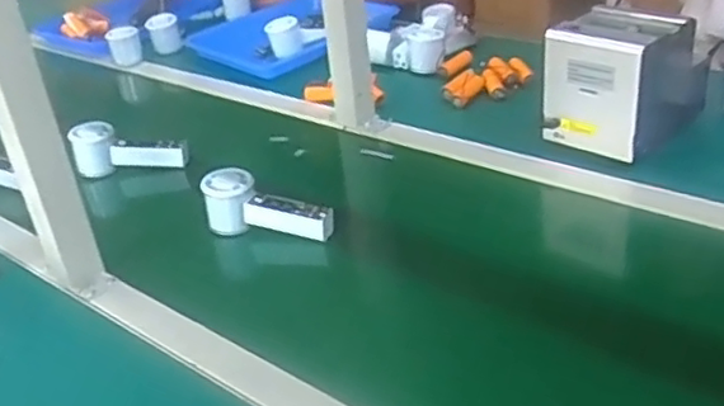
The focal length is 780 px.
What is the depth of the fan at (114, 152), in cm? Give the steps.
Edges: (73, 155), (185, 141)
Real span ≈ 15.3 cm
Apparent span = √((185 − 73)² + (155 − 141)²) = 113 px
Depth = focal length × real span / apparent span = 780 × 15.3 / 113 = 105.6 cm
